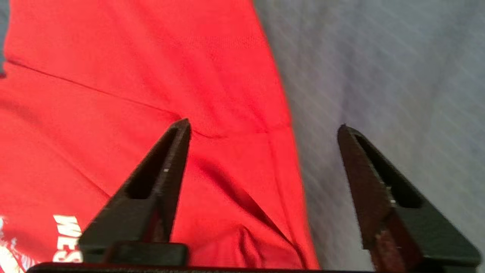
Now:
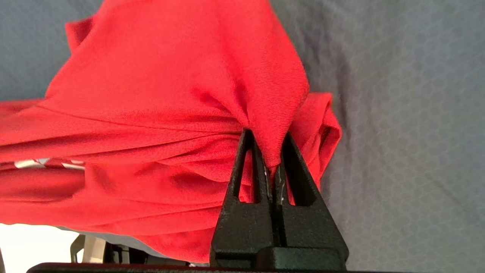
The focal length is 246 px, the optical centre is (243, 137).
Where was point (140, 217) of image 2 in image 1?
out of view
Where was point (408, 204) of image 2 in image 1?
out of view
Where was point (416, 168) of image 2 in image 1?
out of view
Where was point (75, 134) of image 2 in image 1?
out of view
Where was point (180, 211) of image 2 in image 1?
out of view
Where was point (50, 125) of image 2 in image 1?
out of view
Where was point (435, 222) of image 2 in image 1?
out of view
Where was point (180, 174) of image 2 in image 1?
out of view
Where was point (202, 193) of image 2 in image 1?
out of view
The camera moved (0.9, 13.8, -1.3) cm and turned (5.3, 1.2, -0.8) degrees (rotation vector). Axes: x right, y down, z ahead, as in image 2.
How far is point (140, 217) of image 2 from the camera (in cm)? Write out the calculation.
In image 1: out of view, so can't triangulate
Estimated depth: about 18.9 cm
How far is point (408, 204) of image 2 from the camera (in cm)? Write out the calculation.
In image 1: out of view, so can't triangulate
Estimated depth: about 16.4 cm
